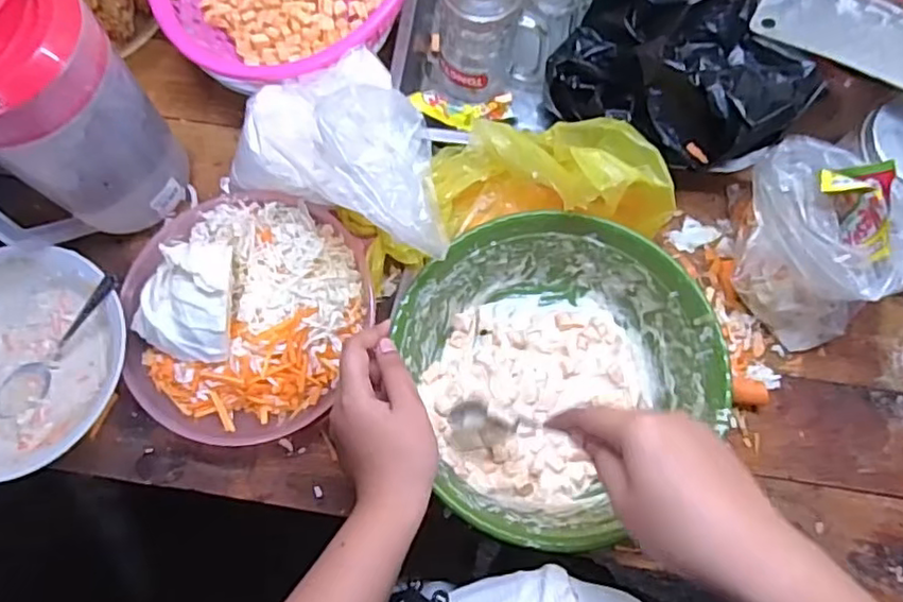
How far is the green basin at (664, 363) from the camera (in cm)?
51.7
